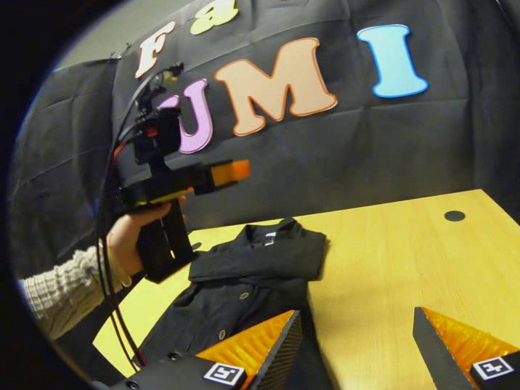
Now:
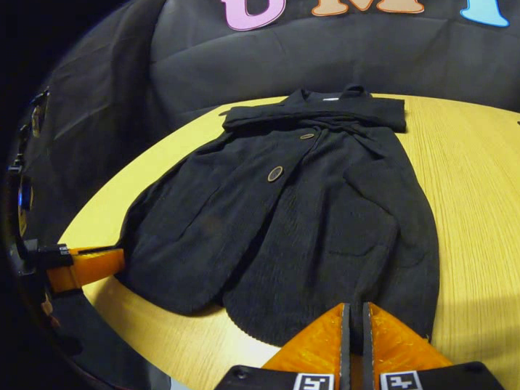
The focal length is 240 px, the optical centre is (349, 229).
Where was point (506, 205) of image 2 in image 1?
[375, 356]
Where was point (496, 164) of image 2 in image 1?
[389, 304]
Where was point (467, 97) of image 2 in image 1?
[403, 190]
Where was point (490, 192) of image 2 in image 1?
[365, 344]
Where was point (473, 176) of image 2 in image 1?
[357, 327]
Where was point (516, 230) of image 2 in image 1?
[374, 380]
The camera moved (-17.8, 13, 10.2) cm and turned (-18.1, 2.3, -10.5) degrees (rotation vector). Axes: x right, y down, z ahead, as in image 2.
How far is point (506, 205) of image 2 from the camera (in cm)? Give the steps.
Match in image 1: (375, 356)
Lens distortion: too large to triangulate
Estimated depth ~ 22.3 cm
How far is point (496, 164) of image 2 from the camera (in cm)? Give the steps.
Match in image 1: (389, 304)
Lens distortion: too large to triangulate
Estimated depth ~ 28.7 cm
